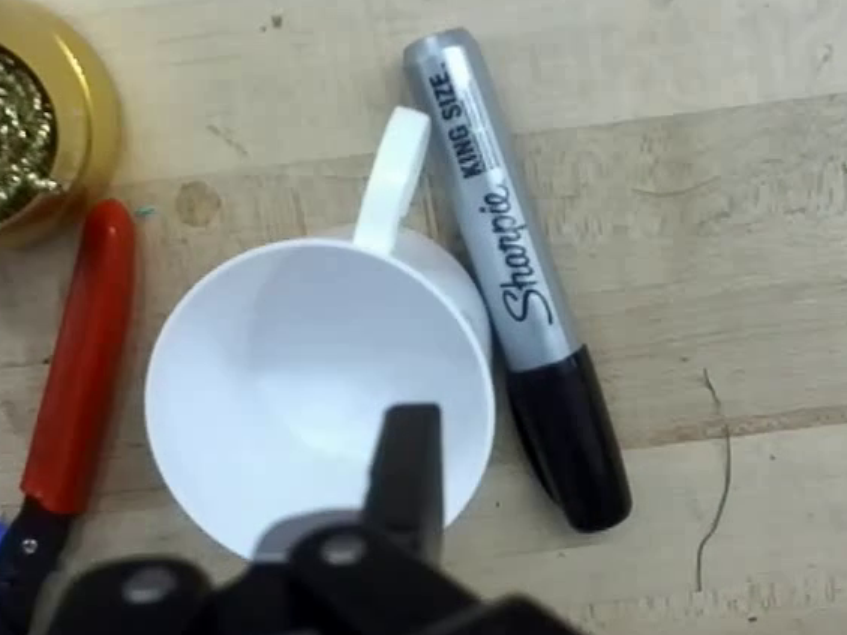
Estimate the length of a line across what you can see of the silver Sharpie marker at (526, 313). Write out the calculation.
Physical span ≈ 13.8 cm
Opposite edges: (430, 34), (601, 530)
Apparent span = √((601 − 430)² + (530 − 34)²) = 525 px
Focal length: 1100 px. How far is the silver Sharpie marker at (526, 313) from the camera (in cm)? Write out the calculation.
Distance = focal length × physical span / apparent span = 1100 × 13.8 / 525 = 28.9 cm
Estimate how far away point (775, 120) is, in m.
0.299
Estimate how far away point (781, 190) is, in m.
0.303
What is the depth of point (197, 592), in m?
0.106
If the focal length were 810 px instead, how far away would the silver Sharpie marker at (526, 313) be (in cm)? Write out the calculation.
Distance = focal length × physical span / apparent span = 810 × 13.8 / 525 = 21.3 cm
